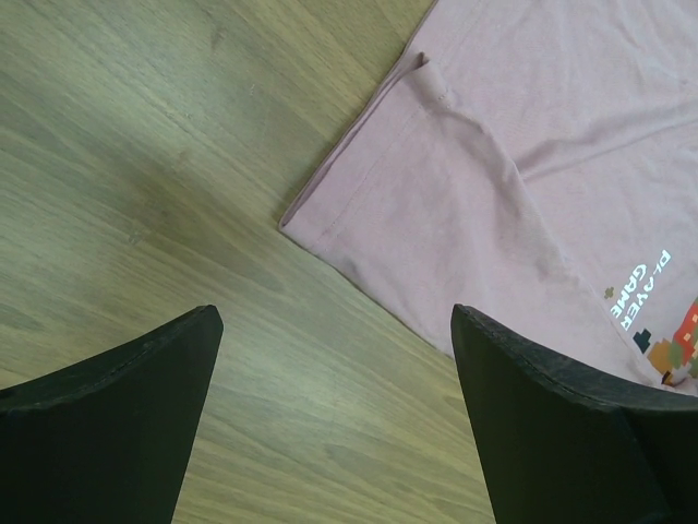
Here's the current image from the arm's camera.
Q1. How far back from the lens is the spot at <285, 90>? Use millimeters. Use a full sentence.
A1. From where the picture was taken, the spot at <285, 90> is about 215 millimeters away.

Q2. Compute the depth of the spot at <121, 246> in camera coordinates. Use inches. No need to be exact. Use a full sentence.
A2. Seen from the camera, the spot at <121, 246> lies at a depth of 8 inches.

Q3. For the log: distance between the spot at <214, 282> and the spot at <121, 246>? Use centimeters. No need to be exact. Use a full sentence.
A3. The vector from the spot at <214, 282> to the spot at <121, 246> has a length of 5 centimeters.

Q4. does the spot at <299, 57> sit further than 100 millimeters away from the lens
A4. yes

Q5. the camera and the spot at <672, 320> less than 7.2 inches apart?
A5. no

